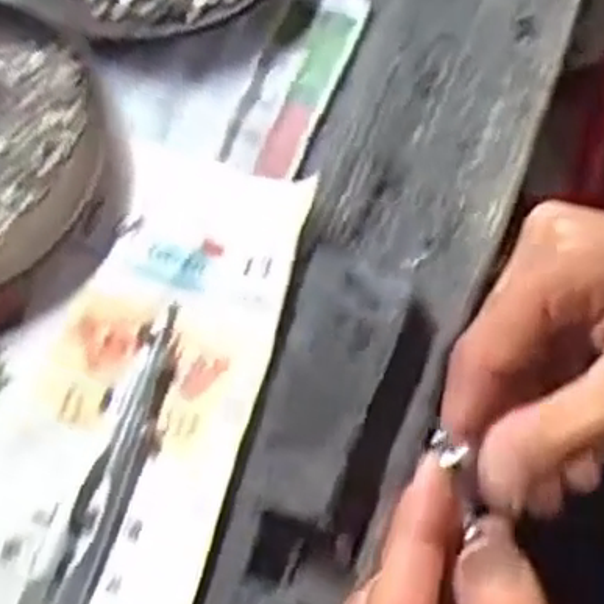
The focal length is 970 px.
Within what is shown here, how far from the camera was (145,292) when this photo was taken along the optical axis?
1.054 ft

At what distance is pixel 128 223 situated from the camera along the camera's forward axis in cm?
33.0

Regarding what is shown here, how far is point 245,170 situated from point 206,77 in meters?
0.04

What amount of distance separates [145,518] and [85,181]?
0.11 metres

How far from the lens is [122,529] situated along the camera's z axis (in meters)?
0.30

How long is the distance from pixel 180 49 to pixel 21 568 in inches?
7.04

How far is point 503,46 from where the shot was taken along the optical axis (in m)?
0.35

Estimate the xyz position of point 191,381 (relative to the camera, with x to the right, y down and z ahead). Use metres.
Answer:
(-0.035, 0.025, 0.313)

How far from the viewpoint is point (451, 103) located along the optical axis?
1.114 feet

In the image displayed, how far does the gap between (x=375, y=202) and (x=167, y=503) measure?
0.394 feet

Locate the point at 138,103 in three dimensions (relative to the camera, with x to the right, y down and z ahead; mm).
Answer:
(-58, -70, 342)

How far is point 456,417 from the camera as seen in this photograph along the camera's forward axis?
0.906ft

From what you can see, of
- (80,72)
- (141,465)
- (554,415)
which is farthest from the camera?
(80,72)

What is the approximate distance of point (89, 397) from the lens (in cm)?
31.1

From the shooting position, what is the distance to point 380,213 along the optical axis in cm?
32.9

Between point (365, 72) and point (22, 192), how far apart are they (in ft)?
0.42

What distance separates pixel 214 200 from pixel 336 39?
0.08 m

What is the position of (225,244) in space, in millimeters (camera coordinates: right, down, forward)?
(-26, -20, 328)

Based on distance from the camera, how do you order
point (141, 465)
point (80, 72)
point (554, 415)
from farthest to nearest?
point (80, 72)
point (141, 465)
point (554, 415)

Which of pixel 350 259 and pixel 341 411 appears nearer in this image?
pixel 341 411

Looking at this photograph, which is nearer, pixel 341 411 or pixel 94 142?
pixel 341 411

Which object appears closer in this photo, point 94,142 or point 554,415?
point 554,415

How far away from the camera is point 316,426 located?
11.02 inches
